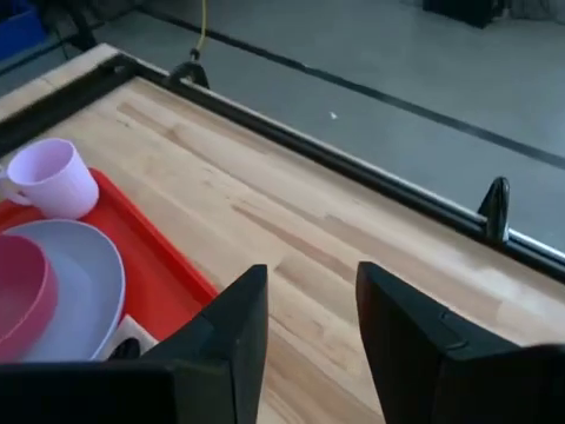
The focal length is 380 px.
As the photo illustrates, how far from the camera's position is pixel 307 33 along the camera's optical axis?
2.70 meters

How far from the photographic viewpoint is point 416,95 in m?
2.13

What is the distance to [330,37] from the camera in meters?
2.65

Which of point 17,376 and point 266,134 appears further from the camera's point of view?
point 266,134

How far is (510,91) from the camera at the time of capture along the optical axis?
2.10 metres

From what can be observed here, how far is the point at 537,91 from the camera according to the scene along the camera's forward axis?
207.8cm

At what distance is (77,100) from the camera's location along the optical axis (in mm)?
710

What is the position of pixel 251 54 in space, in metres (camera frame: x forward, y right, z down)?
(2.546, -0.210, -1.056)

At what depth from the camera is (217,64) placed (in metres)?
2.49

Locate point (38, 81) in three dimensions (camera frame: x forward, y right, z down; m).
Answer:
(0.789, -0.519, -0.276)

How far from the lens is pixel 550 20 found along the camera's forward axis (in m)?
2.54

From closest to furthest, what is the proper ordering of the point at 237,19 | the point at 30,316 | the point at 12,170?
1. the point at 30,316
2. the point at 12,170
3. the point at 237,19

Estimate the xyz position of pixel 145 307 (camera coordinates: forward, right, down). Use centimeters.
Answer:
(44.7, -16.3, 11.4)

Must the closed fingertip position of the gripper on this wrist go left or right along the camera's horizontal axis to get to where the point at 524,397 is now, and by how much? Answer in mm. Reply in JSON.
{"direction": "right", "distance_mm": 19}

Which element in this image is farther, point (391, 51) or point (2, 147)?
point (391, 51)

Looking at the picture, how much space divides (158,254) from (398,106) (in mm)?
1886

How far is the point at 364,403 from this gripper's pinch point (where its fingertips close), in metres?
0.32

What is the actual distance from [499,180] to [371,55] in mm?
2214

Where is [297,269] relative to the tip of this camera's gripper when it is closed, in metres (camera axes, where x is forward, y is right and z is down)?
(0.362, 0.010, 0.052)

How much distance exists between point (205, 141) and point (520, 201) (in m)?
1.49

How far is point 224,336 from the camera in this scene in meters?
0.06

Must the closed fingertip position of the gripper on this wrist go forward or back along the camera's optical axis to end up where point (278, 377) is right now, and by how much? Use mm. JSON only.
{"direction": "forward", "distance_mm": 282}

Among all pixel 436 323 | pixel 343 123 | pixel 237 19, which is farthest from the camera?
pixel 237 19

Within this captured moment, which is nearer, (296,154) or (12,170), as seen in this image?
(12,170)

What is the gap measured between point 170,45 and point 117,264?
2.65 metres

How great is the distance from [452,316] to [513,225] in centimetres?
171.7

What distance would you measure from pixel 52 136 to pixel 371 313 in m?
0.75
